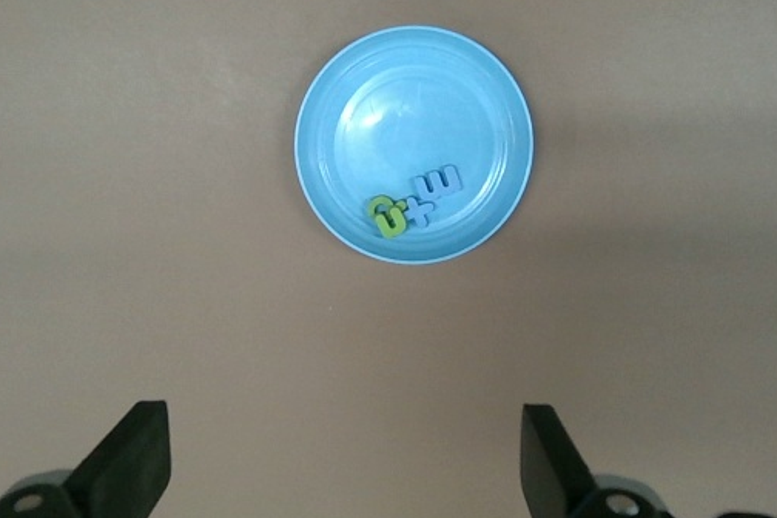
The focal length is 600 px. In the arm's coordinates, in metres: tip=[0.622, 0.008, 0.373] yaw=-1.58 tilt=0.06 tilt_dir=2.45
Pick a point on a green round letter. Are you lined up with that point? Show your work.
Green round letter: at (387, 215)
Going straight down, the gripper lands at: (386, 227)
Offset right in the image ≈ 0.001 m
Offset up in the image ≈ 0.010 m
Image right, in the arm's axes = (cos(yaw), sin(yaw)) = (cos(-1.58), sin(-1.58)) = (-0.009, -1.000)
Image up, in the arm's axes = (-sin(yaw), cos(yaw)) = (1.000, -0.009)
Move = offset right · image right + offset up · image up = 0.001 · (-0.009, -1.000) + 0.010 · (1.000, -0.009) = (0.010, -0.001) m
Target = tip + move = (0.622, 0.008) + (0.010, -0.001) = (0.632, 0.007) m
Length of the move = √(0.010² + (-0.001)²) = 0.010 m
Lined up (within 0.02 m)? 0.010 < 0.02, so yes
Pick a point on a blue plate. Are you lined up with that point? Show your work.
Blue plate: at (347, 96)
Going straight down, the gripper lands at: (386, 227)
Offset right in the image ≈ -0.031 m
Offset up in the image ≈ 0.114 m
Image right, in the arm's axes = (cos(yaw), sin(yaw)) = (cos(-1.58), sin(-1.58)) = (-0.009, -1.000)
Image up, in the arm's axes = (-sin(yaw), cos(yaw)) = (1.000, -0.009)
Move = offset right · image right + offset up · image up = -0.031 · (-0.009, -1.000) + 0.114 · (1.000, -0.009) = (0.114, 0.030) m
Target = tip + move = (0.622, 0.008) + (0.114, 0.030) = (0.736, 0.038) m
Length of the move = √(0.114² + 0.030²) = 0.118 m
Lined up (within 0.02 m)? 0.118 ≥ 0.02, so no
